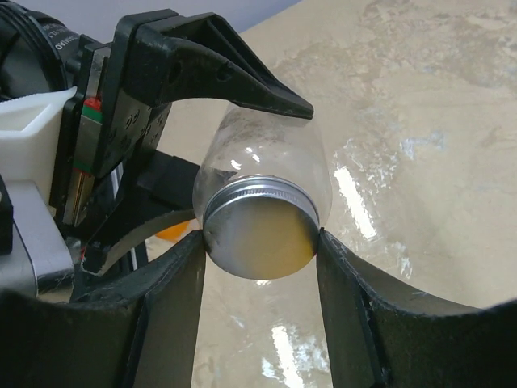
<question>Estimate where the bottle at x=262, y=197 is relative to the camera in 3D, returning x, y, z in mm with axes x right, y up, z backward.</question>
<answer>(-1, 0, -128)</answer>
